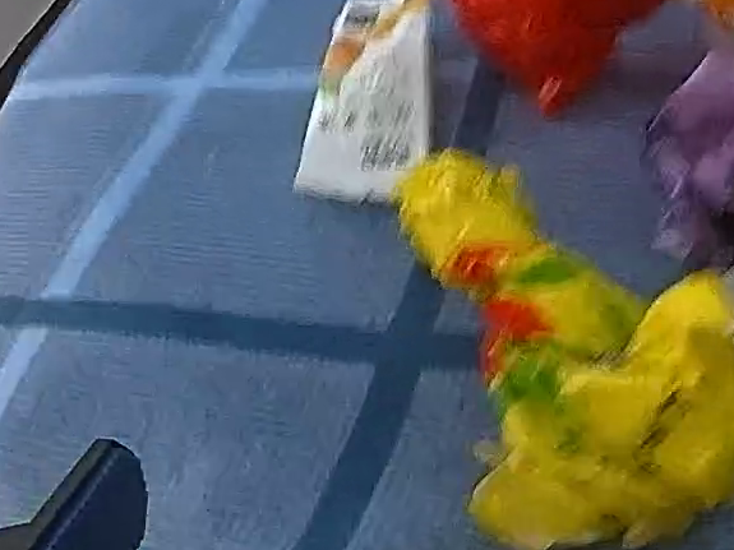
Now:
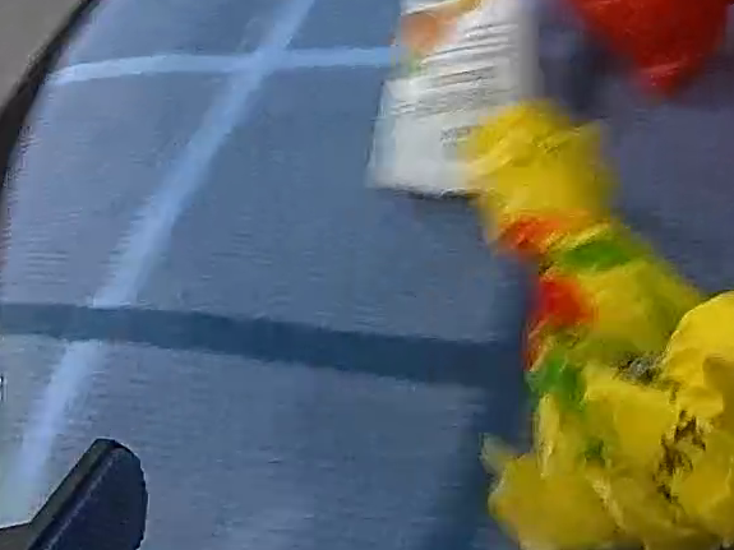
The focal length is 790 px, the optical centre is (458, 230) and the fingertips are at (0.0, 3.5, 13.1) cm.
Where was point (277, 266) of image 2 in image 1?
[209, 261]
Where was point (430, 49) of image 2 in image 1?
[351, 71]
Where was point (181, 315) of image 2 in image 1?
[123, 306]
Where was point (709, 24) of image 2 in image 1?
[595, 49]
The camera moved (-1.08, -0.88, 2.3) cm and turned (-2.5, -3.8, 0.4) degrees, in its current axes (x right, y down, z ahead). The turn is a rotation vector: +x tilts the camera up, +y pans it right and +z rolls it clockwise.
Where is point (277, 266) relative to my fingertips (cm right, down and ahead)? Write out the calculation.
Same point in image 1: (209, 261)
Lens distortion: small
With the camera's turn undone = (209, 261) rotated by (2.5, 3.8, -0.4) degrees = (266, 228)
Parallax in y = 228 − 266 = -38 px
Pixels from centre = 228 − 230 = -2 px
Depth = (focal length × move down − pixels from centre × move ahead) / parallax = (790 × (-0.88) − (-2) × 2.3) / (-38) = (-695.2 − (-4.6)) / (-38) = -690.6 / (-38) = 18.2 cm
Right of the camera = (x − centre x) × depth / focal length = (277 − 458) × 18.2 / 790 = -4.2 cm
Down from the camera = (y − centre y) × depth / focal length = (266 − 230) × 18.2 / 790 = 0.8 cm
From the fingertips = (right, down, depth) − fingertips = (-4.2, 0.8, 18.2) − (0.0, 3.5, 13.1) = (-4.2, -2.7, 5.1) cm
Between the fingers? no
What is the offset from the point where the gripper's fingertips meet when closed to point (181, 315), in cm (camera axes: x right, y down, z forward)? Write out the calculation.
Same point in image 1: (123, 306)
Lens distortion: large, but it has little effect on this depth
With the camera's turn undone = (123, 306) rotated by (2.5, 3.8, -0.4) degrees = (185, 272)
Parallax in y = 272 − 315 = -43 px
Pixels from centre = 272 − 230 = 42 px
Depth = (focal length × move down − pixels from centre × move ahead) / parallax = (790 × (-0.88) − 42 × 2.3) / (-43) = (-695.2 − 96.6) / (-43) = -791.8 / (-43) = 18.4 cm
Right of the camera ≈ -6.8 cm
Down from the camera ≈ 2.1 cm
From the fingertips = (right, down, depth) − fingertips = (-6.8, 2.1, 18.4) − (0.0, 3.5, 13.1) = (-6.8, -1.4, 5.3) cm
Between the fingers? no
